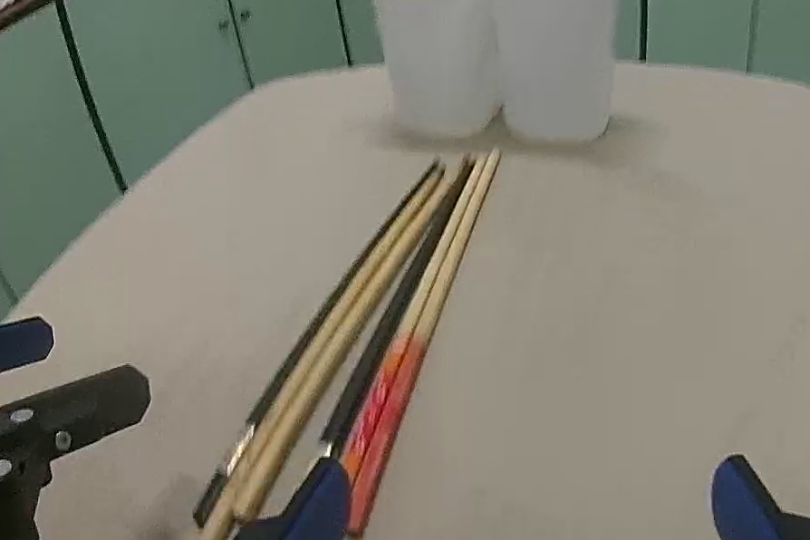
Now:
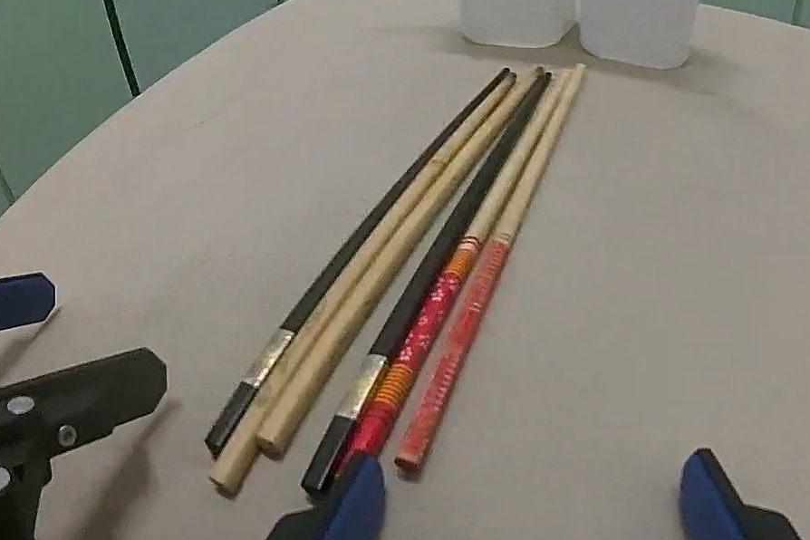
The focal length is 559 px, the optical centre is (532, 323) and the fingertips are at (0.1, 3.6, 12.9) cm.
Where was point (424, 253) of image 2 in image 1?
[361, 350]
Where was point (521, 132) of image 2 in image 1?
[444, 227]
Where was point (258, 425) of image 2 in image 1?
[232, 501]
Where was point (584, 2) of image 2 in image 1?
[506, 87]
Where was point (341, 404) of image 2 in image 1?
[296, 485]
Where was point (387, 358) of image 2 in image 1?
[333, 444]
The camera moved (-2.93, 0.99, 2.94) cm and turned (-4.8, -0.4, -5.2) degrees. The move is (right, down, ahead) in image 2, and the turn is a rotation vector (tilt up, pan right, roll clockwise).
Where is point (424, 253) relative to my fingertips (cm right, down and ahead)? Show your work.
Match in image 1: (361, 350)
Lens distortion: too large to triangulate
Depth ≈ 18.0 cm
Right of the camera = (x - centre x) · depth / focal length = (424 - 532) · 18.0 / 559 = -3.5 cm
Down from the camera = (y - centre y) · depth / focal length = (253 - 323) · 18.0 / 559 = -2.3 cm
Offset = (right, down, depth) - fingertips = (-3.5, -2.3, 18.0) - (0.1, 3.6, 12.9) = (-3.6, -5.9, 5.1) cm
Between the fingers? no
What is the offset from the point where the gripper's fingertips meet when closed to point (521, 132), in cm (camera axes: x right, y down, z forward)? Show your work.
Match in image 1: (444, 227)
Lens distortion: small
Corrected for the turn = (444, 227) rotated by (4.8, 0.4, 5.2) degrees = (458, 171)
Shift in x = 458 - 521 = -63 px
Pixels from centre = 458 - 532 = -74 px
Depth = (focal length · move right - pixels from centre · move ahead) / shift = (559 · (-2.93) - (-74) · 2.94) / (-63) = (-1637.87 - (-217.56)) / (-63) = -1420.31 / (-63) = 22.5 cm
Right of the camera ≈ -0.5 cm
Down from the camera ≈ -8.0 cm
Offset = (right, down, depth) - fingertips = (-0.5, -8.0, 22.5) - (0.1, 3.6, 12.9) = (-0.6, -11.6, 9.6) cm
Between the fingers? no
